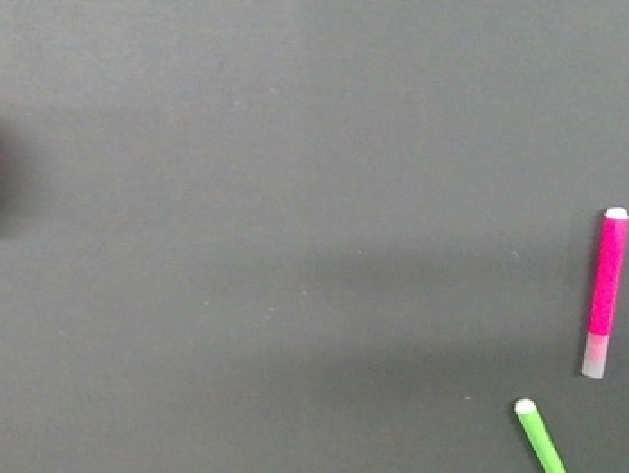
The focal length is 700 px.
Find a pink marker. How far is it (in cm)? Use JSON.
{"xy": [613, 236], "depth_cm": 50.8}
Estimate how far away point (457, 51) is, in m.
0.48
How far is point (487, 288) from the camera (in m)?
0.53
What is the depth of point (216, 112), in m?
0.50
